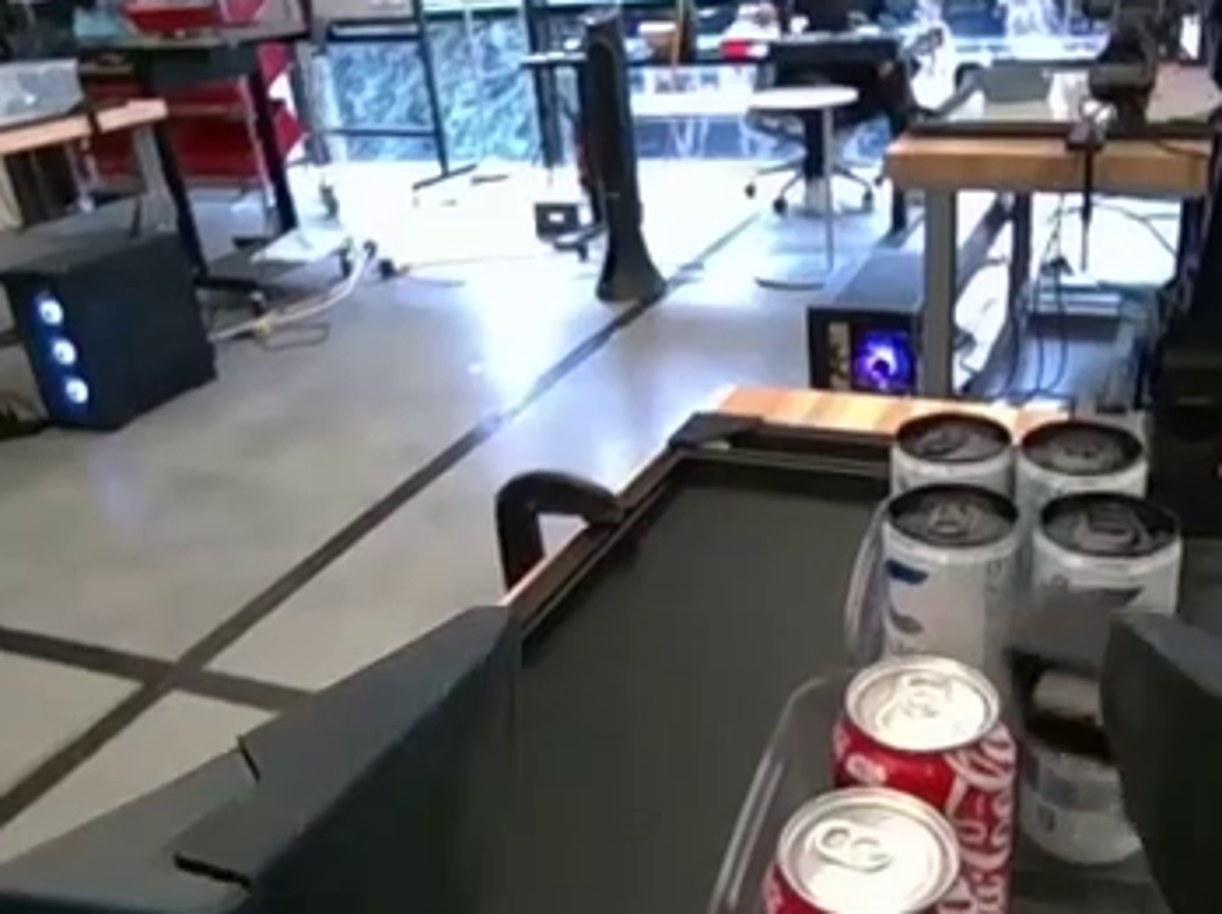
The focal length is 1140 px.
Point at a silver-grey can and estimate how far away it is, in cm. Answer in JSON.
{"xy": [1104, 534], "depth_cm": 44.8}
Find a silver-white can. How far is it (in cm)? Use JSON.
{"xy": [950, 446], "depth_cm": 53.3}
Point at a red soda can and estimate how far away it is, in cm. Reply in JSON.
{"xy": [870, 908], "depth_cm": 32.6}
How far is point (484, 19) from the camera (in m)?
4.93
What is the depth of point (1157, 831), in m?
0.10
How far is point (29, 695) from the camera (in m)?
2.23
